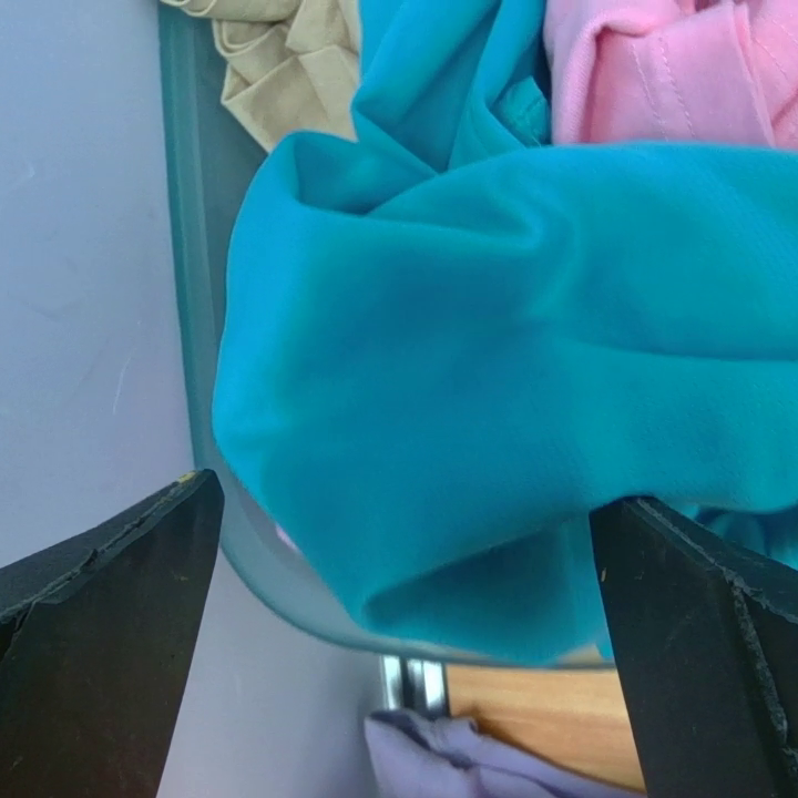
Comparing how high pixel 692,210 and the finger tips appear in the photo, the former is higher.
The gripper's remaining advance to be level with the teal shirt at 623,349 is 23 mm.
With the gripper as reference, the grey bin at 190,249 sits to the left.
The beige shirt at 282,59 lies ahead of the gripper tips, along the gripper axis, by 230 mm.
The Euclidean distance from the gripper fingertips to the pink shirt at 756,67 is 119 mm.
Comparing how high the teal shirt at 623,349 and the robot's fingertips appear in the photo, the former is higher.
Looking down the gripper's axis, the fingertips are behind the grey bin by 157 mm.
